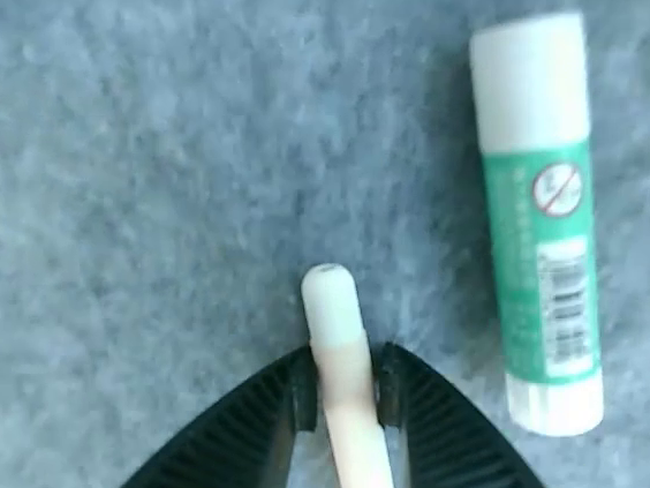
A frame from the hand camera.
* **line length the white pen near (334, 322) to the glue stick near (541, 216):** 1.8 in.
